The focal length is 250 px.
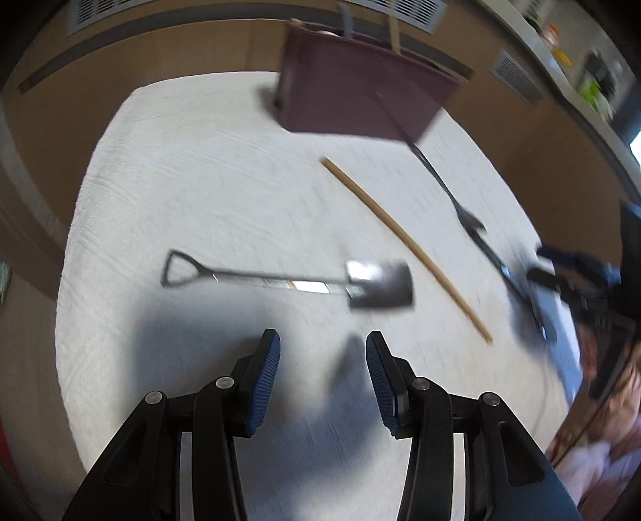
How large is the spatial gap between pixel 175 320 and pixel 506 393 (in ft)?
0.804

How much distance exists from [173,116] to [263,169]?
137mm

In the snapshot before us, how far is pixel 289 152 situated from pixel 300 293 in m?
0.127

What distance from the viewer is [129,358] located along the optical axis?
97mm

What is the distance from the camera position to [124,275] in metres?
0.114

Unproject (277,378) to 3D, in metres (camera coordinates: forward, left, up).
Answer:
(0.116, 0.023, -0.055)

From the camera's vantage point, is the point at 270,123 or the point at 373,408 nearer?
the point at 373,408

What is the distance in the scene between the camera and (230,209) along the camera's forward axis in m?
0.153

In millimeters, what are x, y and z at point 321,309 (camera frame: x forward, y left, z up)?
(139, 0, -22)

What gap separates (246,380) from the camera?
0.077 metres

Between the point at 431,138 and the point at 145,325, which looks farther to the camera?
the point at 431,138

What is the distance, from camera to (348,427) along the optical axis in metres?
0.112

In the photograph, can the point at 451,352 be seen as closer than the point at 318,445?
No

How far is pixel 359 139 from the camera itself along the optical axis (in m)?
0.233

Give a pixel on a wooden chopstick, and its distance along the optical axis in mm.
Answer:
(409,241), 179 mm

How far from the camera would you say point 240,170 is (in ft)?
0.561

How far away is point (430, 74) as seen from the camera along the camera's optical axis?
16.4 centimetres

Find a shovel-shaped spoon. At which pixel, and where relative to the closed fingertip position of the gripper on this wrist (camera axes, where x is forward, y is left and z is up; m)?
(281,281), offset (0.011, 0.023, 0.029)

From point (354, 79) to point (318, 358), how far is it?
0.715ft
